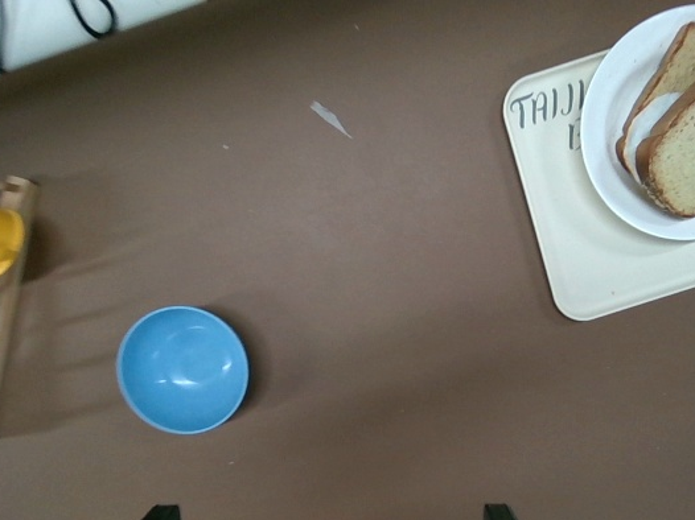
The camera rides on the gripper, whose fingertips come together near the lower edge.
(1) what's the side-to-side gap from the fingers to the blue bowl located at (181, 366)
Solution: Left 193mm
(2) Distance from the jaw tips to the blue bowl along the approach axis?
Solution: 396mm
